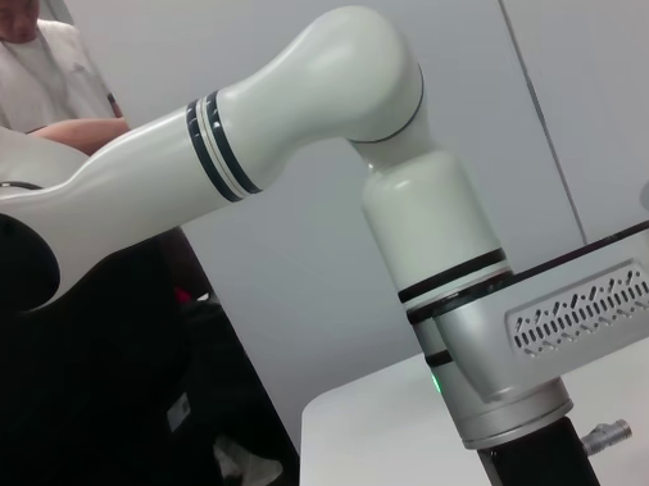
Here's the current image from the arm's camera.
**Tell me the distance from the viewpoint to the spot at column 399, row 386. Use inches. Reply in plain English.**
The spot at column 399, row 386 has a depth from the camera of 29.8 in.

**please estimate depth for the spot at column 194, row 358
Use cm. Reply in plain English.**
The estimated depth of the spot at column 194, row 358 from the camera is 102.2 cm.

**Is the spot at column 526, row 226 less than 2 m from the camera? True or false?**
true

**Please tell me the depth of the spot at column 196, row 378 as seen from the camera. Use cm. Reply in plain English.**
The range from the camera to the spot at column 196, row 378 is 102.5 cm.

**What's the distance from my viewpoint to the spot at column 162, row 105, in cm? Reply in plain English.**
Relative to the camera, the spot at column 162, row 105 sits at a depth of 80.7 cm.

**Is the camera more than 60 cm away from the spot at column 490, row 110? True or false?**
true

